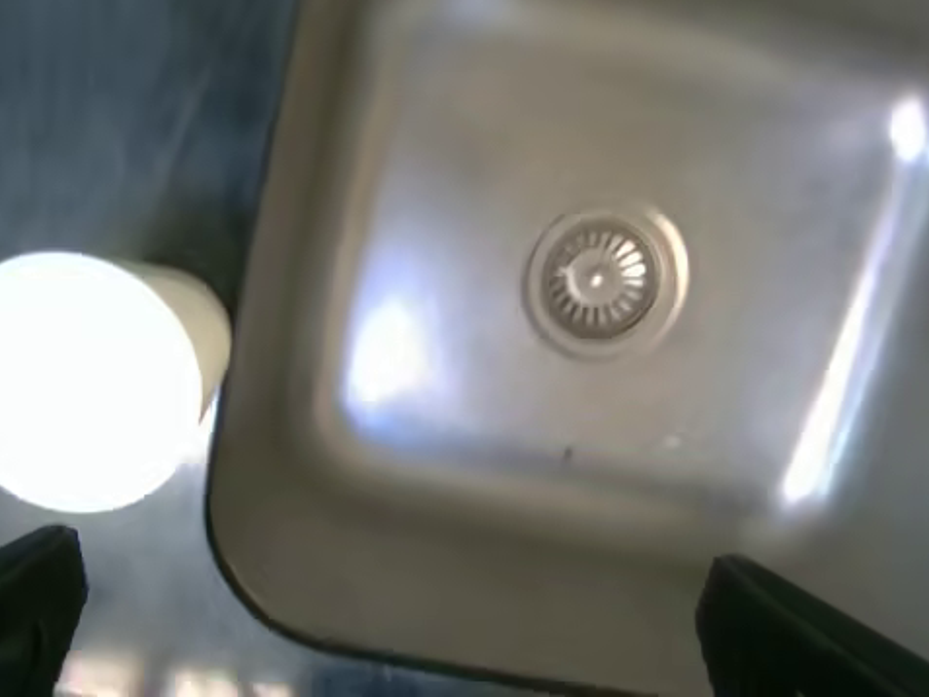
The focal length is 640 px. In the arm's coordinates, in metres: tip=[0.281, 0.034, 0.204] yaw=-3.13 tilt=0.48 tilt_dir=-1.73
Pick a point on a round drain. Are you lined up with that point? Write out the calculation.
Round drain: at (606, 281)
Going straight down, the gripper lands at: (390, 362)
Error right in the picture: about 0.099 m
Error up in the picture: about 0.036 m
Picture right, in the arm's axes = (cos(yaw), sin(yaw)) = (cos(-3.13), sin(-3.13)) = (-1.000, -0.012)
Picture up, in the arm's axes = (-sin(yaw), cos(yaw)) = (0.012, -1.000)
Move = error right * picture right + error up * picture up = 0.099 * (-1.000, -0.012) + 0.036 * (0.012, -1.000) = (-0.099, -0.037) m
Target = tip + move = (0.281, 0.034) + (-0.099, -0.037) = (0.182, -0.003) m
Length of the move = sqrt((-0.099)^2 + (-0.037)^2) = 0.106 m
Lined up (within 0.02 m)? 0.106 >= 0.02, so no
